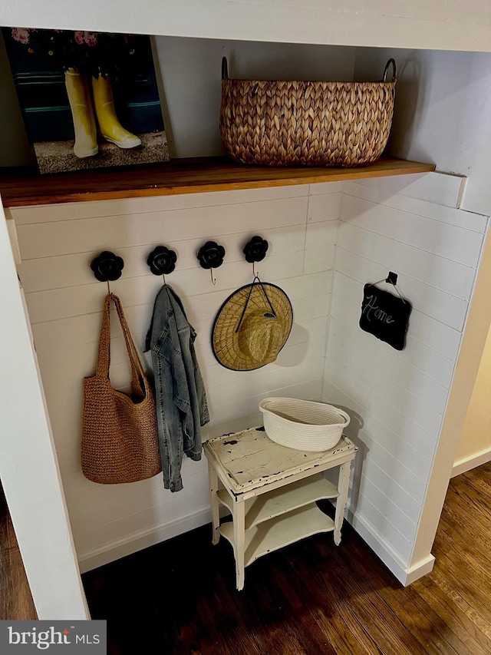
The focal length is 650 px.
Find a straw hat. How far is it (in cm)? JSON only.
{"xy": [252, 326], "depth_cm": 224.2}
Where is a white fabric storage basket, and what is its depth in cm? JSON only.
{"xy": [303, 423], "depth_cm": 240.6}
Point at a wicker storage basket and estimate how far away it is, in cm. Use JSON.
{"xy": [306, 120], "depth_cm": 177.0}
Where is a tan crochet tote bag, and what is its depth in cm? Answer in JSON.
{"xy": [119, 416], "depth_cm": 213.0}
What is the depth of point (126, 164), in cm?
181.3
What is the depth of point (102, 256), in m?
1.940
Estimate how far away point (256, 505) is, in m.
2.396
